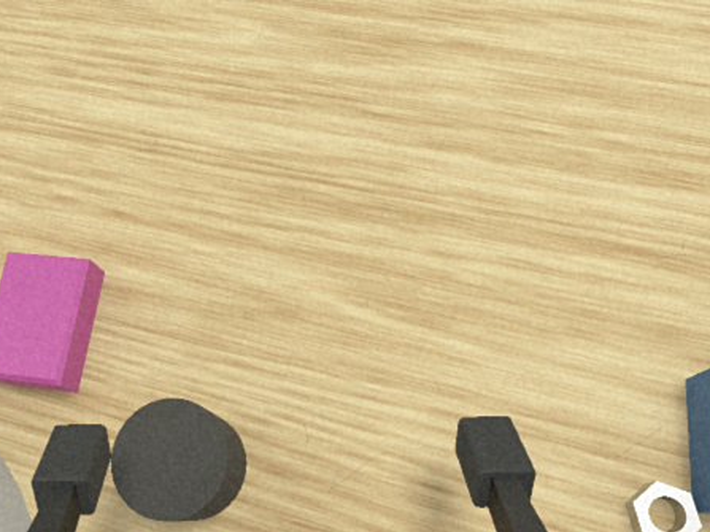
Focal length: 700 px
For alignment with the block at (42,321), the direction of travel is left.
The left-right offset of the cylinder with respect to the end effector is 2.4 cm to the left.
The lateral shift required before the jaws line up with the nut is 9.3 cm to the right.
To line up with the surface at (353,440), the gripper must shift right.
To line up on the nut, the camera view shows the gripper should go down.
